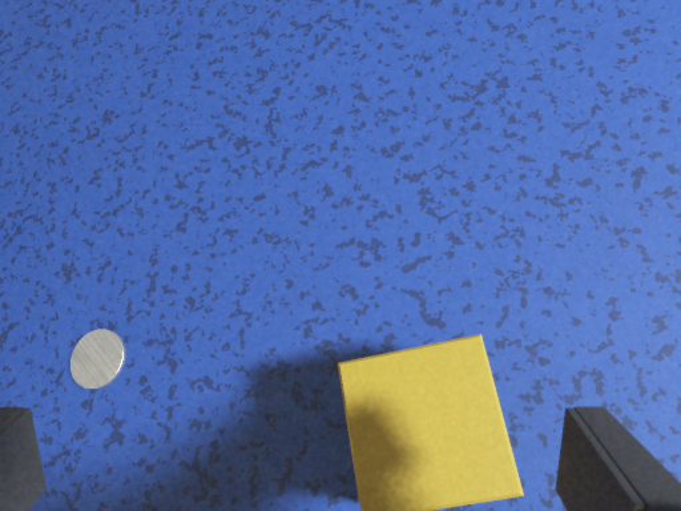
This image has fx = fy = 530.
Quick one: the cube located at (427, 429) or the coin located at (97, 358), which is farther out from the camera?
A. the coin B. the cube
A
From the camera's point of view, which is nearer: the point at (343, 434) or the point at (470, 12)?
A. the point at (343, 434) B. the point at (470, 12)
A
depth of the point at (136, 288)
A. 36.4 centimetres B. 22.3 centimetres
B
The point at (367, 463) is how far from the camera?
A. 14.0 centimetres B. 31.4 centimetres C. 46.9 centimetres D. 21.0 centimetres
A
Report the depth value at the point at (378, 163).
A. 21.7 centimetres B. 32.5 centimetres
A
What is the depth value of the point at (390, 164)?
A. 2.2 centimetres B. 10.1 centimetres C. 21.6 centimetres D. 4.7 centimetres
C
